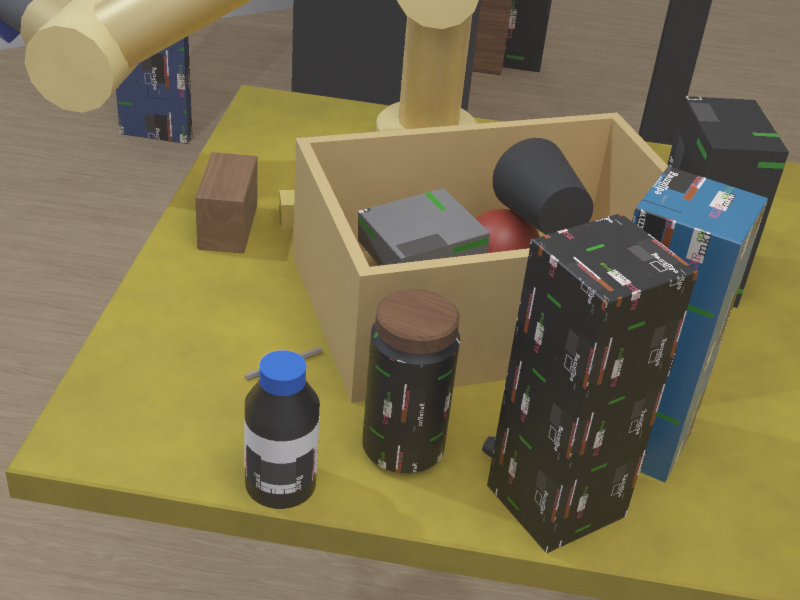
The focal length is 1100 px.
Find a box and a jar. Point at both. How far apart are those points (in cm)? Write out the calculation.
Box: at (586, 376), depth: about 64.7 cm
Jar: at (410, 380), depth: about 73.0 cm
Gap across the image: about 10.3 cm
Depth gap = 73.0 - 64.7 = 8.3 cm
Distance = sqrt(gap across the image^2 + depth gap^2) = sqrt(10.3^2 + 8.3^2) = 13.2 cm
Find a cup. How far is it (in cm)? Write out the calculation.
Pixel: (541, 186)
Edge pixels: (510, 209), (572, 169)
Span in pixels = sqrt((572 - 510)^2 + (209 - 169)^2) = 74 px
Actual span: about 6.1 cm
Depth = focal length * actual span / span in pixels = 1100 * 6.1 / 74 = 90.7 cm
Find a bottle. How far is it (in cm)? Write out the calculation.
Pixel: (281, 433)
Edge pixels: (244, 429), (318, 429)
Span in pixels = 318 - 244 = 74 px
Actual span: about 4.8 cm
Depth = focal length * actual span / span in pixels = 1100 * 4.8 / 74 = 71.4 cm
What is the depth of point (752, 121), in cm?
92.5
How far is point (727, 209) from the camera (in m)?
0.707
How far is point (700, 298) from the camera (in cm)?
70.9
